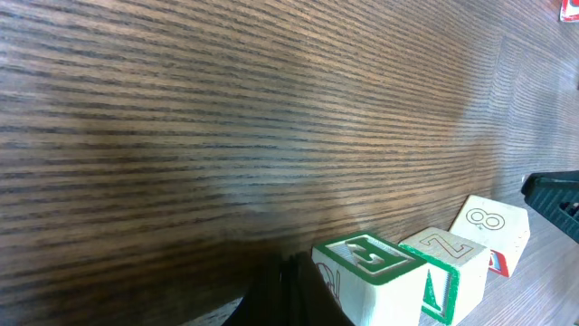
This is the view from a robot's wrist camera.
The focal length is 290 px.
distance from camera to pixel [420, 136]:
13.5 cm
pixel [167, 33] to pixel [401, 221] straight line:
12.3 cm
pixel [554, 156] depth estimate:
28.8 cm
distance pixel [420, 136] to pixel [393, 297]:
7.6 cm
spatial distance pixel [554, 156] to pixel [311, 204]:
31.5 cm
pixel [393, 297] or pixel [401, 221] in front:
pixel [393, 297]
camera-to-pixel [178, 288] distance:
7.9 cm
